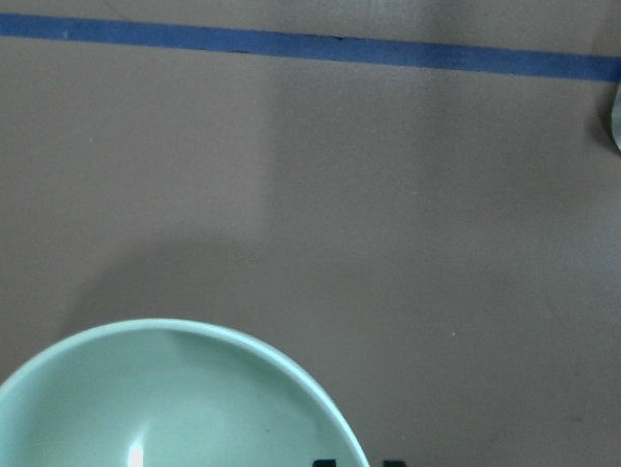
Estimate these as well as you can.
> the depth at point (353, 281)?
19.5 cm
> Need depth of point (247, 72) from the camera.
19.9 cm
> Point (162, 303) and point (188, 134): distance?
7.1 cm
> What distance is point (137, 72) from the camera at?
20.3 cm
> Measure the straight-line distance from point (353, 281) to point (247, 72).
9.6 cm
> Camera-to-point (207, 108) range?
20.1 cm
> Need depth of point (574, 139) from the camera.
18.8 cm
